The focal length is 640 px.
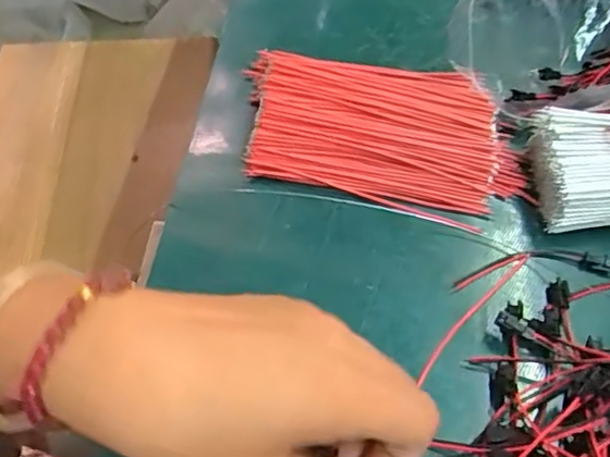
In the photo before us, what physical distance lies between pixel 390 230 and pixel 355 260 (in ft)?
0.10

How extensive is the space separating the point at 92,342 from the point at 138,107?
0.57 metres

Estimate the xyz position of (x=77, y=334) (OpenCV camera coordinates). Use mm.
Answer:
(-72, 34, 206)

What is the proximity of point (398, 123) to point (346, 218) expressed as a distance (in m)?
0.07

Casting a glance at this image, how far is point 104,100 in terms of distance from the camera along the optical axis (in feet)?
2.44

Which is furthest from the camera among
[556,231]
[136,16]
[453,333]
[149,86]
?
[136,16]

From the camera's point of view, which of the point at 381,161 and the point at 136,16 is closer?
the point at 381,161

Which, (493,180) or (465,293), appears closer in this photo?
(465,293)

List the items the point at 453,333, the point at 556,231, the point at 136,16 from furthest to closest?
the point at 136,16 → the point at 556,231 → the point at 453,333

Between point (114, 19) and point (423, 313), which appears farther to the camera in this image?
point (114, 19)

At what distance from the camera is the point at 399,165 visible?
38.6cm

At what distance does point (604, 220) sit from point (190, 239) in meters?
0.23

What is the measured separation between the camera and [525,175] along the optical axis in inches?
15.48

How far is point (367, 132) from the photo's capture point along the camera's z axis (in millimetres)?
390

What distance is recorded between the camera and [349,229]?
1.196 ft

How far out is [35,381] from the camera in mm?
197

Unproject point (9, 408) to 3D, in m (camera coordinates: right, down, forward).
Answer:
(-0.101, 0.062, 0.220)

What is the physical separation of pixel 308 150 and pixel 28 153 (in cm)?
42.3

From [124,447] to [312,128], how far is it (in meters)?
0.24

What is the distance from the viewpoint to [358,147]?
38.9 cm

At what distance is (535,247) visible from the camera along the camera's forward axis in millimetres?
367

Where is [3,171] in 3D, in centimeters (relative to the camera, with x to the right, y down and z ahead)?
(-31.7, -6.0, 67.9)

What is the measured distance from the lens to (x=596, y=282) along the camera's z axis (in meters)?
0.36
